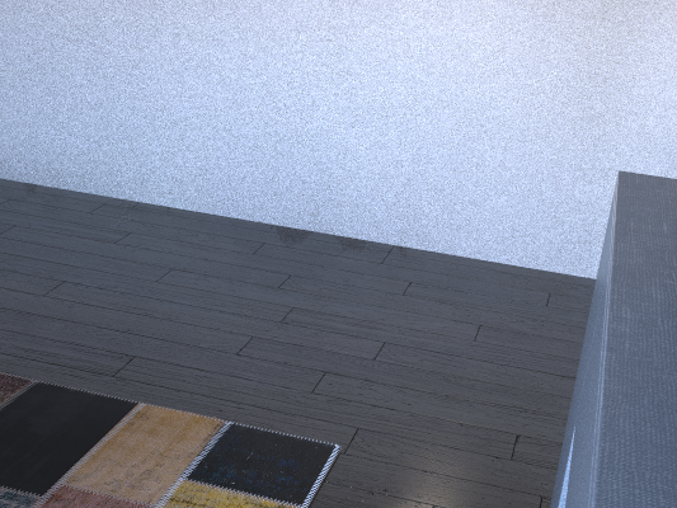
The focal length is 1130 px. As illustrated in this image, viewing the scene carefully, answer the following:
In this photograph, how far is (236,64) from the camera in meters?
4.31

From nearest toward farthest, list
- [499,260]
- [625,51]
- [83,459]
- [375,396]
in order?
1. [83,459]
2. [375,396]
3. [625,51]
4. [499,260]

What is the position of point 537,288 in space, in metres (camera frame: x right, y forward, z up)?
(0.70, 4.02, -0.13)

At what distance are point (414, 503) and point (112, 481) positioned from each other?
0.67m

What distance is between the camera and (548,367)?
10.9 ft

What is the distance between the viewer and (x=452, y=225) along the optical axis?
4.28m

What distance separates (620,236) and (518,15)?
2.60m

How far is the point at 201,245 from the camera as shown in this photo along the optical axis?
409cm

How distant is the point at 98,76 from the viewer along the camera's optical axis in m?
4.46

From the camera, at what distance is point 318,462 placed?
8.49 ft

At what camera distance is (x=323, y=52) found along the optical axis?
422cm

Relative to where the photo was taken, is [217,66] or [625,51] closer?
[625,51]

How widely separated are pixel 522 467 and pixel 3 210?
95.4 inches

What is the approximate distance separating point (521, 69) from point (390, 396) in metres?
1.56

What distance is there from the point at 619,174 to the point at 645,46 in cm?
216

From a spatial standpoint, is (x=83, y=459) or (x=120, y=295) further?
(x=120, y=295)

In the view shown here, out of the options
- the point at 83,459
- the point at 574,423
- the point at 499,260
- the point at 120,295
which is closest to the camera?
the point at 574,423

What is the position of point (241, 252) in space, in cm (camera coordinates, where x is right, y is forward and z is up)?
(-35, 407, 1)

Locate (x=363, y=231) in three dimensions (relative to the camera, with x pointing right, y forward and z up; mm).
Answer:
(97, 4369, 84)

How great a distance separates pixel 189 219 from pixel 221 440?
1880 millimetres

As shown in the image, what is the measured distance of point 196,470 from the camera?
249cm

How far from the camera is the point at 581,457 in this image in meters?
1.19

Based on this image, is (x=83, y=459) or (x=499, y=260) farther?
(x=499, y=260)
